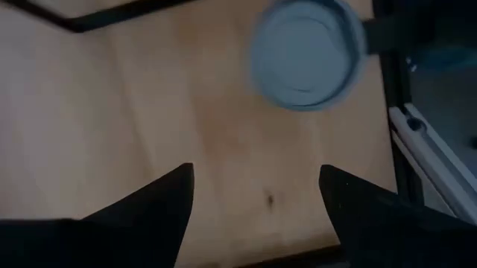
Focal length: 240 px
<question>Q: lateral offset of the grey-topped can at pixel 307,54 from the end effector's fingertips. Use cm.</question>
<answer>3.0 cm right</answer>
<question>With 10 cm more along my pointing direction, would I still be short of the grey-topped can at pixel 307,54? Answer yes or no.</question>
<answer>No</answer>
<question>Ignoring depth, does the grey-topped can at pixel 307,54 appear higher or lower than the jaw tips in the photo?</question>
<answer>Higher</answer>
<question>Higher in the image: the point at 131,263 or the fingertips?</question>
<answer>The fingertips</answer>
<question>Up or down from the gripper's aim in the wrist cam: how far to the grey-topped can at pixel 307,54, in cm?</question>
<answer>5.2 cm up</answer>
